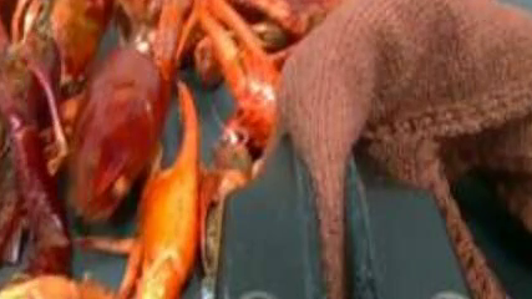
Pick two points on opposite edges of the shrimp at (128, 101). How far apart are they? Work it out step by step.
Real size ≈ 2.4 cm
Endpoints: (85, 91), (166, 111)
Size in the image = √((166 − 85)² + (111 − 91)²) = 83 px
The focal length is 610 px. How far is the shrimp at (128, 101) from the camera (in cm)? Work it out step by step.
Depth = focal length × real size ÷ size in the image = 610 × 2.4 ÷ 83 = 17.6 cm
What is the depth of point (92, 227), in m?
0.183
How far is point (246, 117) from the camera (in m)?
0.191
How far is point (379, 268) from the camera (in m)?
0.090
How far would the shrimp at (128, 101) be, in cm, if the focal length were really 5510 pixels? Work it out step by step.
Depth = focal length × real size ÷ size in the image = 5510 × 2.4 ÷ 83 = 159.3 cm
